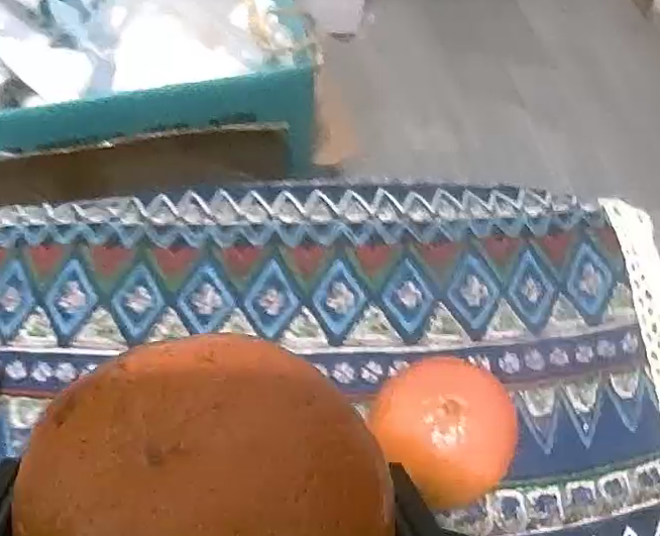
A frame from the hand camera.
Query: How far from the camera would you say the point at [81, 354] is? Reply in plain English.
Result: 11.9 in, roughly.
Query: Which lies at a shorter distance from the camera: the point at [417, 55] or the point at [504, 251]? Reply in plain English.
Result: The point at [504, 251].
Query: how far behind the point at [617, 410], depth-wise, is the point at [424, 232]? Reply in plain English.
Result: by 2.3 in
